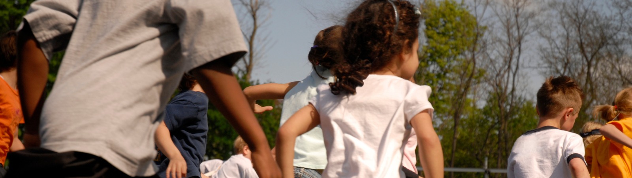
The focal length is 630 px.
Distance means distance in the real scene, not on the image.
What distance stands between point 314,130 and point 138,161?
7.52 ft

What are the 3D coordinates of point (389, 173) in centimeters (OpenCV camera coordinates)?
(29, 33, 246)

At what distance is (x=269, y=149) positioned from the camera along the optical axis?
172cm

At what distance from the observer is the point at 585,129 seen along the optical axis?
7504 millimetres

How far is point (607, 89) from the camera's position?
28547 mm

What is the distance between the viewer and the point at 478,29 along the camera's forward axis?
97.9ft

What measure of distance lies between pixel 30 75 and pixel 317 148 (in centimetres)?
216

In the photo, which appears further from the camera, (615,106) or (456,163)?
(456,163)

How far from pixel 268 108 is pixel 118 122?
2542 millimetres

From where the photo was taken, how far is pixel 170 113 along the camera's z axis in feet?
11.6

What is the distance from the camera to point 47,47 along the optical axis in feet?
5.85

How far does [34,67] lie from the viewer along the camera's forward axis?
5.87 ft

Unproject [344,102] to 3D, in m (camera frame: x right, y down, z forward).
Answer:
(0.12, 0.06, 2.57)

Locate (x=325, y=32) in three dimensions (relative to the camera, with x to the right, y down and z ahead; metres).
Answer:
(0.06, -0.33, 3.70)

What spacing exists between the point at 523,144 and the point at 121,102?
3.99m

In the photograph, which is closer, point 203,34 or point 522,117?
point 203,34

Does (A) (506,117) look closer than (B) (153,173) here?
No

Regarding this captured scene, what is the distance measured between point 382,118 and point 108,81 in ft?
4.04

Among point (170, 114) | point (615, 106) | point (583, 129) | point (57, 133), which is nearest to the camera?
point (57, 133)

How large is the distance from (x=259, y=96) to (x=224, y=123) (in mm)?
33711

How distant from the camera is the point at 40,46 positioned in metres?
1.78

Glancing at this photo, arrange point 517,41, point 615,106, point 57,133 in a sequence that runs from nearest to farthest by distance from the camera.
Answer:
1. point 57,133
2. point 615,106
3. point 517,41

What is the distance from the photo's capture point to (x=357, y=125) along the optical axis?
8.27 ft
